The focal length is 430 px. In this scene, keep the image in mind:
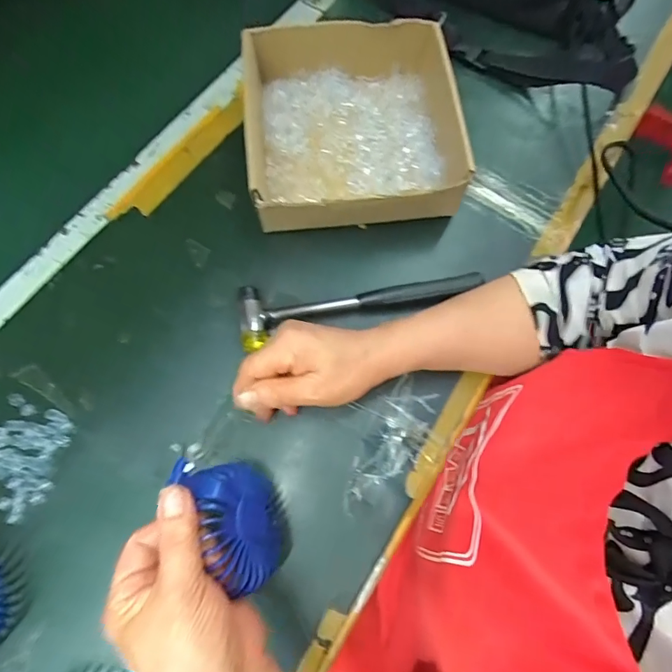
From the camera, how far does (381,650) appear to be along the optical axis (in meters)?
0.39

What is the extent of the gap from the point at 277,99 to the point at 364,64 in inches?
4.18

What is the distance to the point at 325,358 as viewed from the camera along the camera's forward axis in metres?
0.32

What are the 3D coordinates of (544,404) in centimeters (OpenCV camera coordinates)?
(15.2, 5.0, 30.8)

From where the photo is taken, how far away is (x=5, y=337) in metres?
0.39

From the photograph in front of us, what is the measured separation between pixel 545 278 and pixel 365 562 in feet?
0.91

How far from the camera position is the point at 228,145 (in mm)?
457

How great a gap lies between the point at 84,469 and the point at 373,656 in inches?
12.14

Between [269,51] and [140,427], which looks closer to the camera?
[140,427]

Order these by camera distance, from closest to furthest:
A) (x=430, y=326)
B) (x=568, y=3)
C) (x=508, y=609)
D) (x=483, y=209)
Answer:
1. (x=508, y=609)
2. (x=430, y=326)
3. (x=483, y=209)
4. (x=568, y=3)

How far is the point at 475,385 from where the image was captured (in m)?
0.39

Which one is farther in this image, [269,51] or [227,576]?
[269,51]

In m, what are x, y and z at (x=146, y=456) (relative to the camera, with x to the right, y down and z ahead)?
(-0.160, 0.101, 0.363)

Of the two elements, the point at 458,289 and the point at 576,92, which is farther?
the point at 576,92

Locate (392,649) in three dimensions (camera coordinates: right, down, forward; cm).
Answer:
(5.1, 28.2, 38.7)

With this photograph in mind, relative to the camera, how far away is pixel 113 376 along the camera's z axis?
1.265ft

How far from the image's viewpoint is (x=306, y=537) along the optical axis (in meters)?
0.35

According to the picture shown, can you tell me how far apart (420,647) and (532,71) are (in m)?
0.60

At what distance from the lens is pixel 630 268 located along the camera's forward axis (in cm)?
31.9

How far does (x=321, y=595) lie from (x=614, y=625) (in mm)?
223

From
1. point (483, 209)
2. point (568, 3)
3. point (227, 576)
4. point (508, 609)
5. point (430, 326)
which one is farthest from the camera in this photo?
point (568, 3)

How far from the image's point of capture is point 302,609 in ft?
1.11

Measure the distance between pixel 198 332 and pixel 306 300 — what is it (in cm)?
10.6
